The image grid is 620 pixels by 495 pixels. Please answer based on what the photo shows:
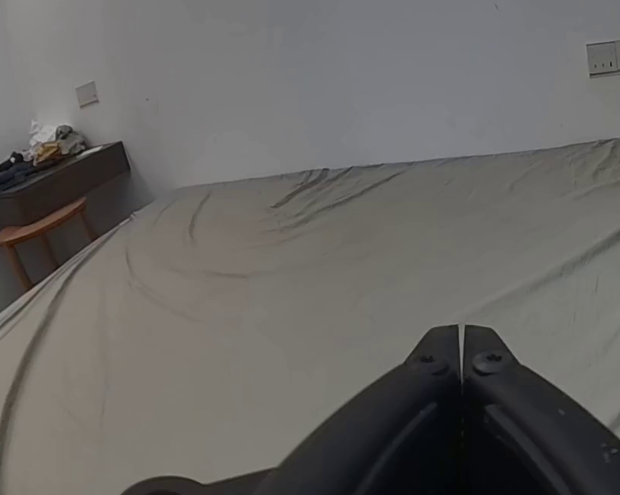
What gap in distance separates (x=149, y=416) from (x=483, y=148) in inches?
44.43

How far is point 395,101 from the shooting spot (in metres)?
1.275

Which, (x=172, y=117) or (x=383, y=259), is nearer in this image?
(x=383, y=259)

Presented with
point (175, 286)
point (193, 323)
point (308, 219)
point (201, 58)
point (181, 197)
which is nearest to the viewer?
point (193, 323)

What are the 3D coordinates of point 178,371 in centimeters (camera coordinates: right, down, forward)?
(-23.5, 21.6, 73.9)

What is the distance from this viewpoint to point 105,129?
1951 mm

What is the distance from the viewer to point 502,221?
0.843 meters

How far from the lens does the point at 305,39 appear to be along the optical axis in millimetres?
1304

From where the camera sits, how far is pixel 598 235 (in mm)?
670

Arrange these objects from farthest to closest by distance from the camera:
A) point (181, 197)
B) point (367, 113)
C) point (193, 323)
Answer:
point (181, 197)
point (367, 113)
point (193, 323)

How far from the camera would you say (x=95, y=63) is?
1802mm

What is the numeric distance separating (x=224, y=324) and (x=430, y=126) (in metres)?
0.858

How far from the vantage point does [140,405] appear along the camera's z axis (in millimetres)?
684

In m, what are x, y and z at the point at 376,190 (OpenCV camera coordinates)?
(0.187, -0.161, 1.216)

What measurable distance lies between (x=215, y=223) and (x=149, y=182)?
2.625 ft

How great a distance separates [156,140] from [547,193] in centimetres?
157.3

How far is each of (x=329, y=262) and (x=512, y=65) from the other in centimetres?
77.0

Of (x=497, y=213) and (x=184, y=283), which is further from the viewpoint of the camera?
(x=184, y=283)

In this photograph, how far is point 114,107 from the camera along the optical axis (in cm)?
185.7

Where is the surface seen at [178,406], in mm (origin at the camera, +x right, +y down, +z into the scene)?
(-219, 250, 663)

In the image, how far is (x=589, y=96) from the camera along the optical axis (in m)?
0.998

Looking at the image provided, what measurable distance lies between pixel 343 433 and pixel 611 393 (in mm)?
489
